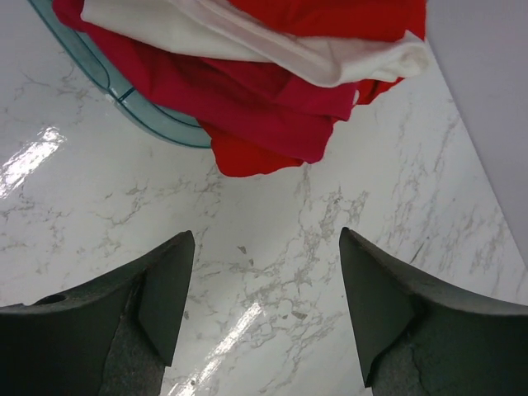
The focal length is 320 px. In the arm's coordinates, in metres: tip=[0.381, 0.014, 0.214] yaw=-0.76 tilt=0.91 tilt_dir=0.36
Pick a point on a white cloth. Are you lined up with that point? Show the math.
White cloth: pixel (199, 28)
Where the gripper would land if lowered vertically: (170, 203)
Gap right in the image ≈ -0.005 m, after correcting for the viewing angle (in raw pixels, the point is right of the landing spot)
Gap up in the image ≈ 0.122 m
Image right, in the arm's axes = (cos(yaw), sin(yaw)) = (cos(-0.76), sin(-0.76)) = (0.725, -0.689)
Image up, in the arm's axes = (-sin(yaw), cos(yaw)) = (0.689, 0.725)
Move = gap right × image right + gap up × image up = -0.005 × (0.725, -0.689) + 0.122 × (0.689, 0.725) = (0.080, 0.092) m
Goal = tip + move = (0.381, 0.014) + (0.080, 0.092) = (0.461, 0.106) m
Distance to move = √(0.080² + 0.092²) = 0.122 m
Lined up (within 0.02 m)? 0.122 ≥ 0.02, so no
